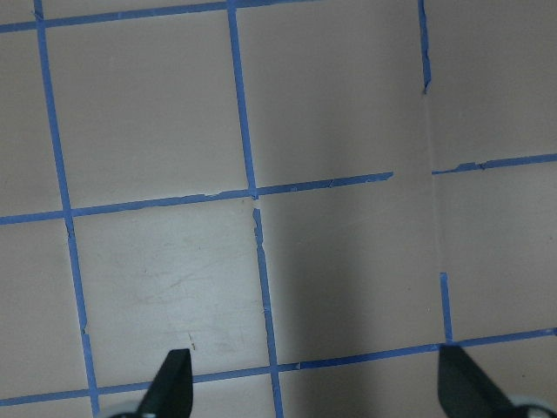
How far into the scene is point <60, 399>, counting from the camera in cm? Format: JSON
=> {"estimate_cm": 53.5}
What depth would a depth sensor at the camera report for point <21, 121> in cm? Format: JSON
=> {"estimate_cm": 51.1}
Looking at this photo, what's the depth of point <101, 263> in cm? Format: JSON
=> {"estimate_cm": 52.6}
Can you tell how far point <62, 199> is from the camera in cm? Format: JSON
=> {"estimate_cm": 51.9}
How far is point <62, 199> to point <101, 263> in cm? Format: JSON
=> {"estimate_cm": 9.6}
How far does the camera sit from point <17, 123> in cm? Format: JSON
=> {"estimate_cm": 51.1}
